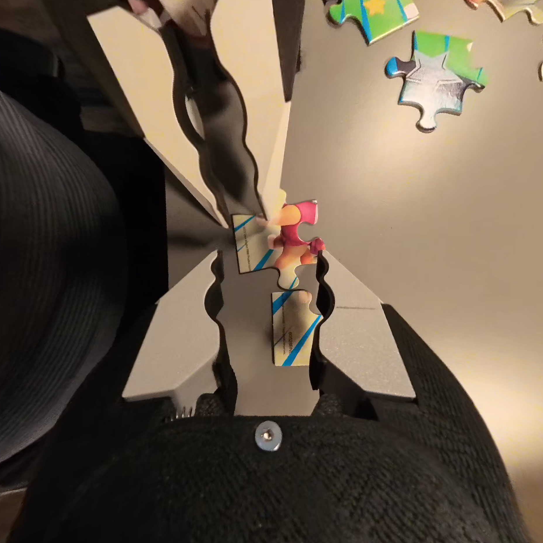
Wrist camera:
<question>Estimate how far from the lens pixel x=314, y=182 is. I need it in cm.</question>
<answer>16.2 cm</answer>
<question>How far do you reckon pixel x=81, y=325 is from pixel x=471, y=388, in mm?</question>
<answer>282 mm</answer>
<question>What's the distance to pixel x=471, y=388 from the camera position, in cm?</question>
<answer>14.5 cm</answer>
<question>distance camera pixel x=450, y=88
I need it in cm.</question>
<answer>16.6 cm</answer>
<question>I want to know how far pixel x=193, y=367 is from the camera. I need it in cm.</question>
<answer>6.8 cm</answer>
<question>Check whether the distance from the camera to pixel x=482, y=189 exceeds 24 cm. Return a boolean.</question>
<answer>False</answer>
